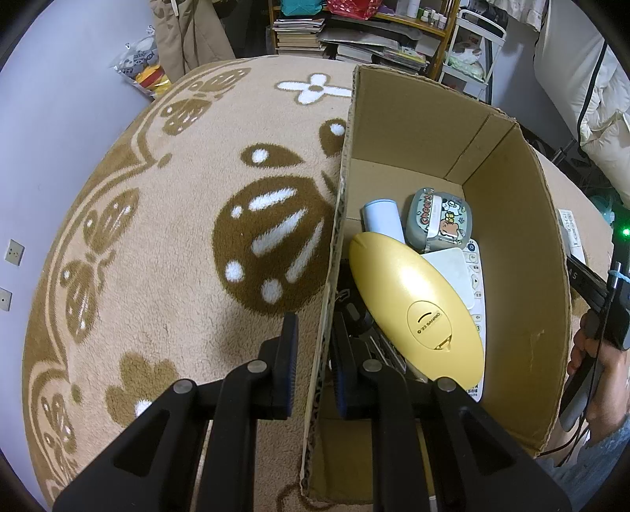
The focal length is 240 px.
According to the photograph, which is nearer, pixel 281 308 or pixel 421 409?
pixel 421 409

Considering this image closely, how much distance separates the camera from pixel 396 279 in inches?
5.77

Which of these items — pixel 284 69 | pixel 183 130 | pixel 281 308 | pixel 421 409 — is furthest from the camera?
pixel 284 69

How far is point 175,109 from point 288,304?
351 mm

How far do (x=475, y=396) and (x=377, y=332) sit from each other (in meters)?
0.105

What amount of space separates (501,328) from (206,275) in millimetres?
244

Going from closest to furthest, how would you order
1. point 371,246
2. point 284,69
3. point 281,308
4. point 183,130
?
point 371,246, point 281,308, point 183,130, point 284,69

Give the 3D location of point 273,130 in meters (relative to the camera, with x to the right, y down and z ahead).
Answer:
(-0.043, -0.142, 0.244)

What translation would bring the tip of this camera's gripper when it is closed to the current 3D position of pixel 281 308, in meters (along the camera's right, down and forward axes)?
(-0.022, 0.004, 0.050)

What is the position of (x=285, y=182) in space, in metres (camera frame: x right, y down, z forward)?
(-0.024, -0.069, 0.217)

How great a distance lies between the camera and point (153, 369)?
16.2 centimetres

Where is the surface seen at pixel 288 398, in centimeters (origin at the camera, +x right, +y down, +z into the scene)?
(-0.7, 4.5, 6.8)

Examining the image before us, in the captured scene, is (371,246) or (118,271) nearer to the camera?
(371,246)

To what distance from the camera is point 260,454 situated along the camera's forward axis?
14.4 centimetres

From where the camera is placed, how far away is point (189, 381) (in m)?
0.068

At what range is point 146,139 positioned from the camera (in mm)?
266

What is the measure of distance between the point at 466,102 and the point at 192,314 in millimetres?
275

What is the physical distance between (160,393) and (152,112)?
16.59 inches

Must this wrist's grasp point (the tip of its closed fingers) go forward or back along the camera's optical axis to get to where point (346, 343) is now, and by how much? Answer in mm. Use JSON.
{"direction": "back", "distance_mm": 41}

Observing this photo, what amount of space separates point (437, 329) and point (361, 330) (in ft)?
0.171

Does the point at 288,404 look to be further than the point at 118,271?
No

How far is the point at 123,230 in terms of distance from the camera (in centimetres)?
20.8

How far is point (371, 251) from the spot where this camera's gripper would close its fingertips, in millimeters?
59

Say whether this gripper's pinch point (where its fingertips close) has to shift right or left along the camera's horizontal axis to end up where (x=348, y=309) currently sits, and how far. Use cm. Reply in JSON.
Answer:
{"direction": "right", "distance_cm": 2.6}

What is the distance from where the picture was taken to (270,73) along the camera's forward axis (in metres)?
0.305

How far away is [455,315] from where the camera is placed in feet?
0.455

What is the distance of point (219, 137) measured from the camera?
0.806ft
